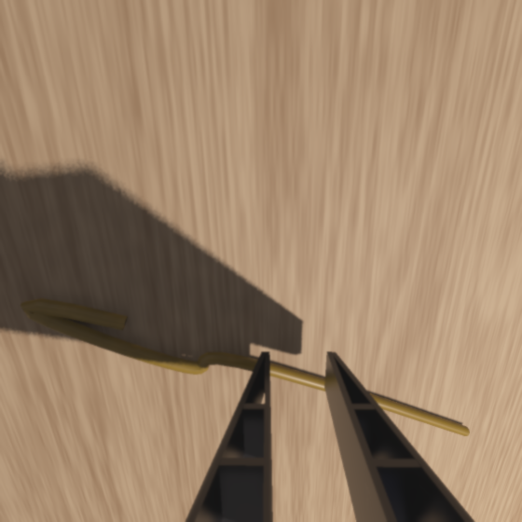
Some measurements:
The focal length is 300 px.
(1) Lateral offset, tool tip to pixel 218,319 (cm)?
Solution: The left/right gap between the gripper fingers and pixel 218,319 measures 3.2 centimeters to the left.
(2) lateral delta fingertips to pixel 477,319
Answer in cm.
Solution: The TCP must translate sideways to align with pixel 477,319, by 9.0 centimeters to the right.
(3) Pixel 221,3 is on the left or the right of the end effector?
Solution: Measured against the claw, pixel 221,3 lies left.
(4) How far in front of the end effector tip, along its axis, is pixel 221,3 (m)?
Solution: Along the gripper's pointing direction, pixel 221,3 lies ahead of the fingertips by 0.006 meters.
